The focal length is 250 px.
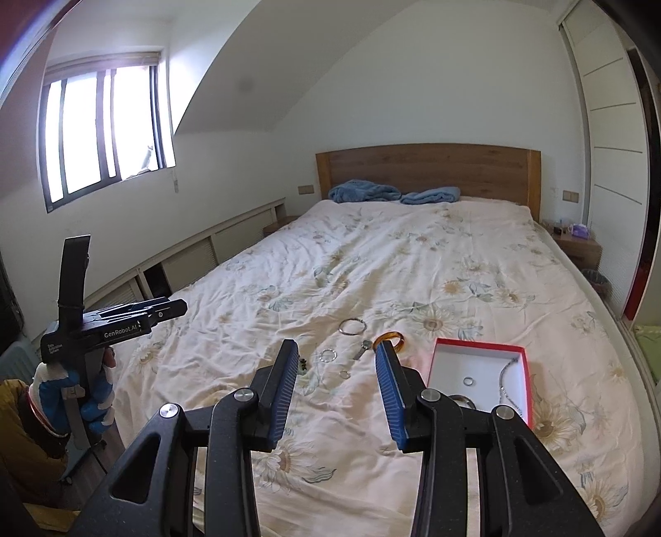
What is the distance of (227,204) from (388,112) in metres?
1.474

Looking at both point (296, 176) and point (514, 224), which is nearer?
point (514, 224)

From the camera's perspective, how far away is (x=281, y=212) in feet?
8.080

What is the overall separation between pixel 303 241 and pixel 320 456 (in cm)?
113.2

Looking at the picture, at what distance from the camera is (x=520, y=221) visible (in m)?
1.208

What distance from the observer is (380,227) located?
133.6 cm

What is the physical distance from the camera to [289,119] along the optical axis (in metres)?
2.007

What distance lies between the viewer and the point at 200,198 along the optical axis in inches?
61.98

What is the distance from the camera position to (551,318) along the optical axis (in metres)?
0.497

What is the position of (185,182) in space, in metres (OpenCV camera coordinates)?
(-1.034, -0.679, 1.430)

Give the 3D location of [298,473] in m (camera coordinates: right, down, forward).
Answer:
(-0.058, 0.293, 0.306)

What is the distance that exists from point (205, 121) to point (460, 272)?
1.844m

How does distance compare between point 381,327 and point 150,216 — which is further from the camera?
point 150,216

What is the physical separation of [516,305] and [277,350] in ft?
2.154

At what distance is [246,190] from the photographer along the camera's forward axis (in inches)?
77.64

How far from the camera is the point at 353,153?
1919 millimetres

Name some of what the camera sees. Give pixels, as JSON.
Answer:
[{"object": "nightstand", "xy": [578, 248]}]

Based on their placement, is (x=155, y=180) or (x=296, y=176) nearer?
(x=155, y=180)
